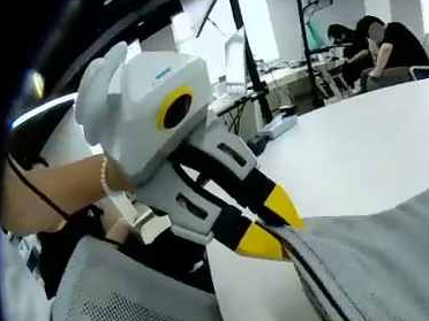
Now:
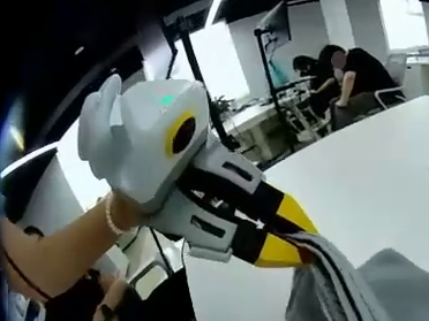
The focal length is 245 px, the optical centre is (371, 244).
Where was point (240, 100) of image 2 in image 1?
[268, 63]
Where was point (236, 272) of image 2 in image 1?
hidden
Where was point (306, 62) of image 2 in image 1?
[341, 31]
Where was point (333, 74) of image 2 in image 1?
[368, 46]
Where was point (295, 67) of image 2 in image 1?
[330, 34]
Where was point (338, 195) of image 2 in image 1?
[385, 139]
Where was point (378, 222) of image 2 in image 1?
out of view
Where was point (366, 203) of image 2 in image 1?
[416, 149]
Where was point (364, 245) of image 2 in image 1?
[418, 185]
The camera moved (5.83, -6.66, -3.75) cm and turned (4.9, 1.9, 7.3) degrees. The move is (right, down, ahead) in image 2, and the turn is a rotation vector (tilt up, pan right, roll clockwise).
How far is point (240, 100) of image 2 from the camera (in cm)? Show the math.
Same point in image 1: (268, 63)
Lens distortion: too large to triangulate
Depth ≈ 363.5 cm
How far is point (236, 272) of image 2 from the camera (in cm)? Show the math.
Same point in image 1: hidden, so can't triangulate
Depth ≈ 41.3 cm
